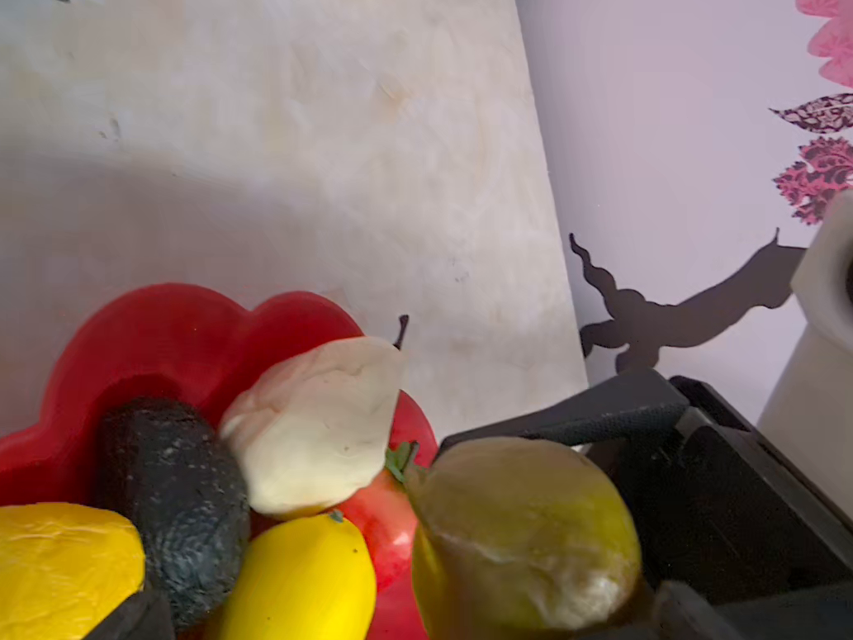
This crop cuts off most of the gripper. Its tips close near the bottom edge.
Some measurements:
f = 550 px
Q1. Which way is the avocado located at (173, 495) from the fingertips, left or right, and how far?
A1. Left 7.9 centimeters

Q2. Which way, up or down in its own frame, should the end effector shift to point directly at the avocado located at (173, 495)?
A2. Down

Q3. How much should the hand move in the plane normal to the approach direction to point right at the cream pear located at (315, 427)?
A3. Left 3.6 centimeters / down 5.6 centimeters

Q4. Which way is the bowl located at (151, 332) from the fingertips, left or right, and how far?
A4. Left 9.4 centimeters

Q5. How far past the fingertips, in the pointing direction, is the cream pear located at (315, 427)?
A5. About 12.2 centimeters

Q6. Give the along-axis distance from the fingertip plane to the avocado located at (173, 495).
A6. About 8.2 centimeters

